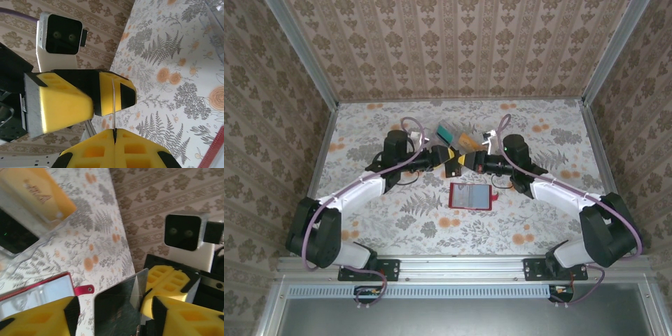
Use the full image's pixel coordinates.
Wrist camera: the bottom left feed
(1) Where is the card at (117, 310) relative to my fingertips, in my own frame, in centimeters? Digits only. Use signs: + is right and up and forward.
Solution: (+0.1, -0.4, -0.3)
